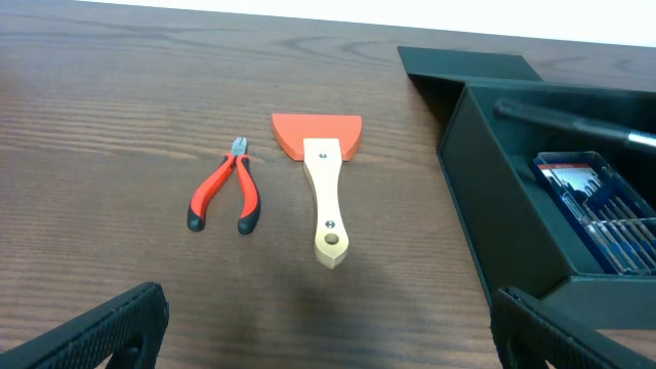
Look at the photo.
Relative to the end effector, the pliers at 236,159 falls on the left.
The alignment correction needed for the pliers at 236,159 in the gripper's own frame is 3.4 inches left and 1.5 inches down.
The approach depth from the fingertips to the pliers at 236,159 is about 8.2 inches.
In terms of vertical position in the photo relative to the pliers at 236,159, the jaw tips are further down.
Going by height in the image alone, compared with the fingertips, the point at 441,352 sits lower.
